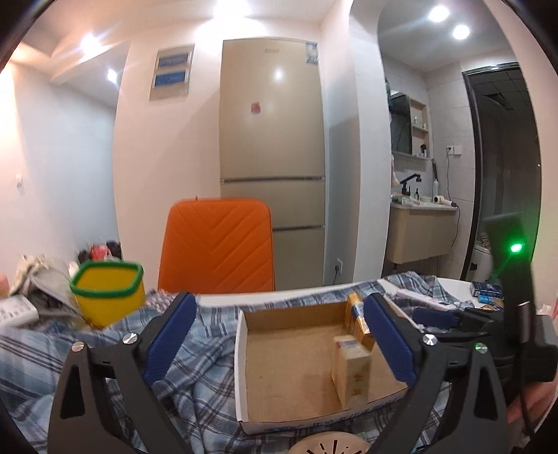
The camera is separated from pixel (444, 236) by 1.4 m.
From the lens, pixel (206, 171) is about 1.4 m away.
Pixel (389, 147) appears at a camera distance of 1.1 m.
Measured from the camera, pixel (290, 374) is 0.2 m away.
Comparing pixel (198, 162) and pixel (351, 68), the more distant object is pixel (198, 162).
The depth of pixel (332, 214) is 1.6 m.
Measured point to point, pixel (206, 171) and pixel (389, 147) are 1.2 m apart.
